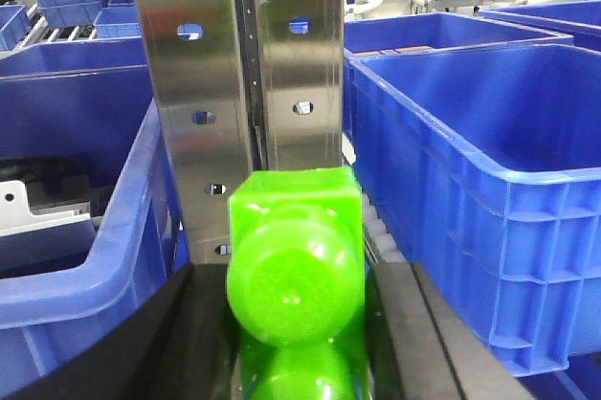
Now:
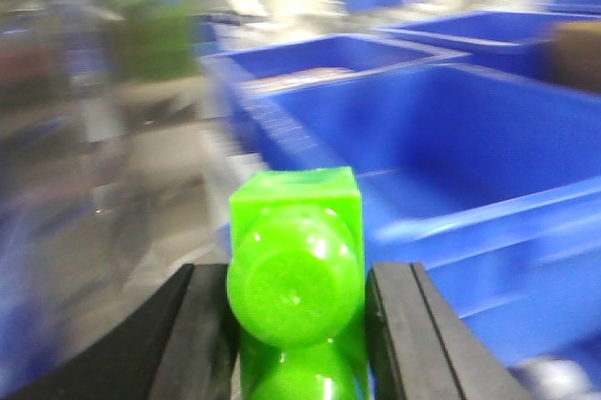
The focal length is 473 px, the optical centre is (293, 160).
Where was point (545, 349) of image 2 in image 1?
out of view
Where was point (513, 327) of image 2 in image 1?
out of view
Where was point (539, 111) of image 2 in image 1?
out of view
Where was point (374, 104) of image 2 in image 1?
[473, 79]
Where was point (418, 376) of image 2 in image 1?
on the gripper
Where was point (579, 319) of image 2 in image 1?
out of view
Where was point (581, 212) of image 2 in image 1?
out of view
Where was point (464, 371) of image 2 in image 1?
on the gripper
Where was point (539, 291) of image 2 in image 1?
out of view
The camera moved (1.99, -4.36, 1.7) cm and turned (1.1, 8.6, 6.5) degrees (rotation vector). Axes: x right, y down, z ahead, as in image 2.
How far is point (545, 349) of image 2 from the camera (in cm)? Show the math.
Same point in image 1: out of view, so can't triangulate
Depth by eye: about 37.4 cm
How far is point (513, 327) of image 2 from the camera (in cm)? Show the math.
Same point in image 1: out of view, so can't triangulate
Depth by eye: about 34.6 cm
